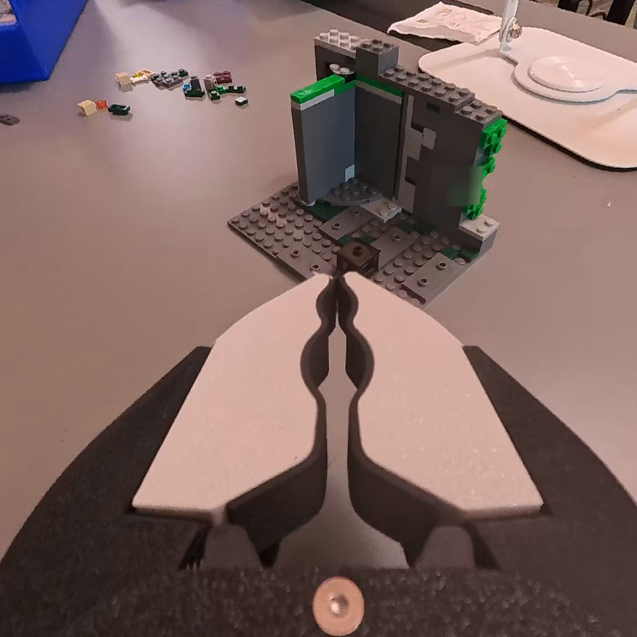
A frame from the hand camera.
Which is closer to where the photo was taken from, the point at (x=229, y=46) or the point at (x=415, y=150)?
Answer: point at (x=415, y=150)
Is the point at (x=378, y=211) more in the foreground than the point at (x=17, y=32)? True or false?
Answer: True
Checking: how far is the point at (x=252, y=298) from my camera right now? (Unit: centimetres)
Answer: 23.1
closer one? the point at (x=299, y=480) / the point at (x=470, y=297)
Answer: point at (x=299, y=480)
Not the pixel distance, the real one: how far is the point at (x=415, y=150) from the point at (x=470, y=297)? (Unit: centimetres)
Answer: 8.4
